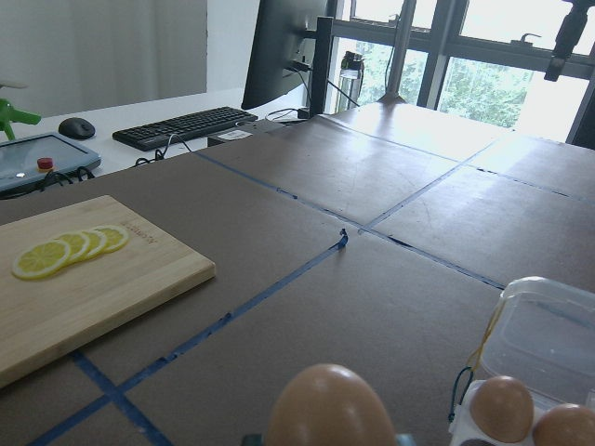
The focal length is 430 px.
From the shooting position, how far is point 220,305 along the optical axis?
0.455 meters

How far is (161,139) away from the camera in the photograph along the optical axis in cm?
102.1

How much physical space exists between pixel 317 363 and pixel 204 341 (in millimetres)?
109

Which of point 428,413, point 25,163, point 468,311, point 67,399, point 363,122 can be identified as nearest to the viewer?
point 67,399

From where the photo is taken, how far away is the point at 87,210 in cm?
55.5

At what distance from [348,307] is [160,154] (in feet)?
2.202

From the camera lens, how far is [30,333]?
0.374m

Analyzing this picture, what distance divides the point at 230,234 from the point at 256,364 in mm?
228

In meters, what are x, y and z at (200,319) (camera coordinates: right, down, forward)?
(-0.098, 0.094, 0.434)

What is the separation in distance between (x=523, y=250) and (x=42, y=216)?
647 mm

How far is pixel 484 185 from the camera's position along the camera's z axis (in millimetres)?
830

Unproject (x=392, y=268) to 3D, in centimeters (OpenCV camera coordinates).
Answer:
(12.0, 5.5, 54.7)

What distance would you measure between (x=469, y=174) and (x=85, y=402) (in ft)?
2.577

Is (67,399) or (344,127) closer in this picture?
(67,399)

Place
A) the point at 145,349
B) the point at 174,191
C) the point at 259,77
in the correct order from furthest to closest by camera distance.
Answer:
1. the point at 259,77
2. the point at 174,191
3. the point at 145,349

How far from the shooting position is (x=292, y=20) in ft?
3.552

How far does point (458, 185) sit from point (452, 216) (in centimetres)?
14.5

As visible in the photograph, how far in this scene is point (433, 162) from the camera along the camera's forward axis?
0.918m

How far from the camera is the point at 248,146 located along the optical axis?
2.920 ft

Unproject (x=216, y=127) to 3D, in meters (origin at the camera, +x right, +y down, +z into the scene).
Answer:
(-0.217, -0.260, 1.147)

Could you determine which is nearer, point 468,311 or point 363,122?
point 468,311

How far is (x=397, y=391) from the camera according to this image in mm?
379
